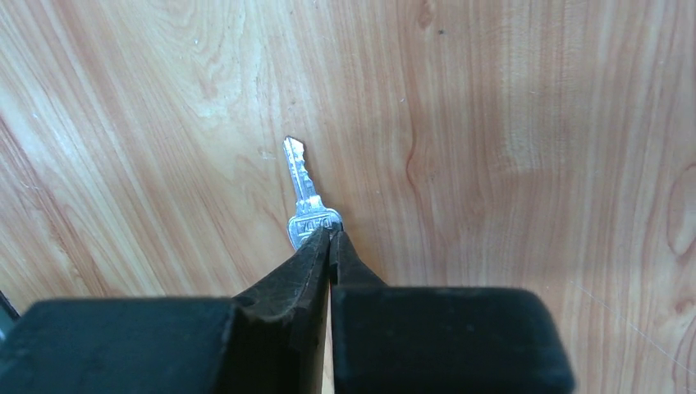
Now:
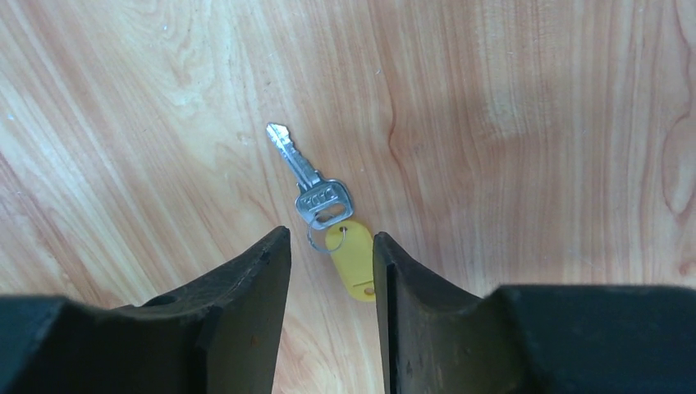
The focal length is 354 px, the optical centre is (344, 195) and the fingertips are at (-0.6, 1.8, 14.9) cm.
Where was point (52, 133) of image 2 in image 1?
[74, 133]
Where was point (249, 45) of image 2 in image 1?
[278, 64]
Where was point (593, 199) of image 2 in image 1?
[599, 235]
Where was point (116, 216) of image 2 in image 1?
[130, 217]
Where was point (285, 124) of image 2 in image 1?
[305, 143]
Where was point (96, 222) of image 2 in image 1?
[110, 221]
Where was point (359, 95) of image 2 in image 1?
[381, 121]
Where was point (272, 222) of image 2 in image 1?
[285, 234]
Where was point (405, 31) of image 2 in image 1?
[432, 64]
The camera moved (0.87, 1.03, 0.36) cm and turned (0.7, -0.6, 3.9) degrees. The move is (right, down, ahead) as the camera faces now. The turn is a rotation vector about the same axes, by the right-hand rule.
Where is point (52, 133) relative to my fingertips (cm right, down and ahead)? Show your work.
In image 1: (74, 133)
Lens distortion: small
Without the rotation = (74, 133) rotated by (-0.7, 0.6, -3.9) degrees = (77, 156)
Disparity in x = 77 − 52 = 25 px
Pixels from centre = 77 − 344 = -267 px
Depth = (focal length × move right − pixels from centre × move ahead) / disparity = (354 × 0.87 − (-267) × 0.36) / 25 = (307.98 − (-96.12)) / 25 = 404.1 / 25 = 16.2 cm
Right of the camera ≈ -13.6 cm
Down from the camera ≈ -2.9 cm
Offset = (right, down, depth) − fingertips = (-13.6, -2.9, 16.2) − (-0.6, 1.8, 14.9) = (-13.0, -4.7, 1.3) cm
Would closing now pinch that exact spot? no
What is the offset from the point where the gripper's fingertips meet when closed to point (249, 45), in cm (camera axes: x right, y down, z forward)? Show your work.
In image 1: (278, 64)
Lens distortion: small
Without the rotation = (278, 64) rotated by (-0.7, 0.6, -3.9) degrees = (274, 74)
Disparity in y = 74 − 45 = 29 px
Pixels from centre = 74 − 195 = -121 px
Depth = (focal length × move down − pixels from centre × move ahead) / disparity = (354 × 1.03 − (-121) × 0.36) / 29 = (364.62 − (-43.56)) / 29 = 408.18 / 29 = 14.1 cm
Right of the camera = (x − centre x) × depth / focal length = (249 − 344) × 14.1 / 354 = -3.8 cm
Down from the camera = (y − centre y) × depth / focal length = (45 − 195) × 14.1 / 354 = -6.0 cm
Offset = (right, down, depth) − fingertips = (-3.8, -6.0, 14.1) − (-0.6, 1.8, 14.9) = (-3.2, -7.8, -0.8) cm
Would closing now pinch that exact spot? no
